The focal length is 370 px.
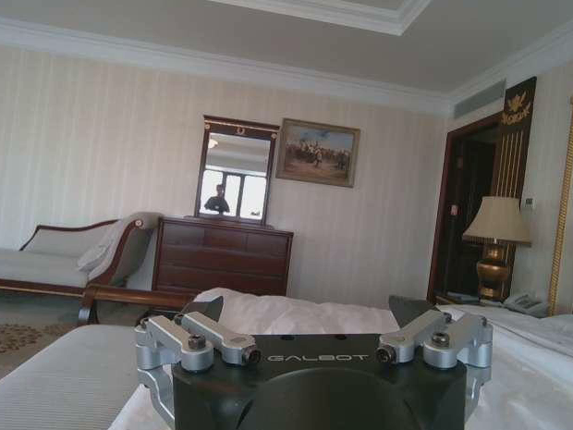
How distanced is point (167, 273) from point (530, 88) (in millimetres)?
3196

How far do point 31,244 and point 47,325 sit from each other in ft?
3.618

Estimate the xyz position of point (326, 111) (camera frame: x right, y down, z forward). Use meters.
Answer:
(0.411, -1.056, 3.733)

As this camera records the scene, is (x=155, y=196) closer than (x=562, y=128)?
No

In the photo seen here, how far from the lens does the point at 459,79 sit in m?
3.483

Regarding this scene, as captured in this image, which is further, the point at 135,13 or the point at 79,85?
the point at 79,85

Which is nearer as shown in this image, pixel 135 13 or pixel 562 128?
pixel 562 128

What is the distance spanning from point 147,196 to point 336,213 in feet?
6.169

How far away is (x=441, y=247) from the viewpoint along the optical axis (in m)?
3.737

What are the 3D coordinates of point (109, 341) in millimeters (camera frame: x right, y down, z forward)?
(-670, 480, 1368)

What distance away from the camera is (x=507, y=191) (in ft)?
9.268

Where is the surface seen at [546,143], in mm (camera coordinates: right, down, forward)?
(1815, -497, 2526)

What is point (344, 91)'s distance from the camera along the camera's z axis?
147.76 inches

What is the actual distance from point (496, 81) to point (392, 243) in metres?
1.753

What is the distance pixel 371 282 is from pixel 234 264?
59.51 inches

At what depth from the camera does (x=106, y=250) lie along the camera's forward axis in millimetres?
2871

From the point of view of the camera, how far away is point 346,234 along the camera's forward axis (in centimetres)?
375.7

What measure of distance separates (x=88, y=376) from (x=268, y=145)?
2834mm

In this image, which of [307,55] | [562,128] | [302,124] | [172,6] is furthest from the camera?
[302,124]

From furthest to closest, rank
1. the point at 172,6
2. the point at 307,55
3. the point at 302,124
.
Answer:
1. the point at 302,124
2. the point at 307,55
3. the point at 172,6

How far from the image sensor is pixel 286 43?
123.50 inches

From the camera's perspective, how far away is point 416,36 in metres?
2.807

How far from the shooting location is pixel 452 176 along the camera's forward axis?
147.36 inches
